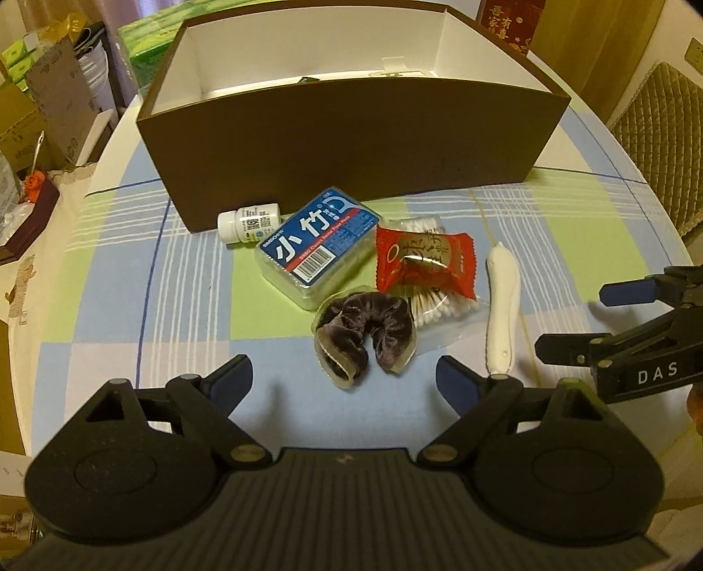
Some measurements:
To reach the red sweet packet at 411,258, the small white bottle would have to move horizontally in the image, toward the right.
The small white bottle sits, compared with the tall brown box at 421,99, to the left in the photo.
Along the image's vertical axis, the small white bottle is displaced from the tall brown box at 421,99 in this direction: down.
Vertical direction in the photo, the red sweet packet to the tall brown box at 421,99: up.
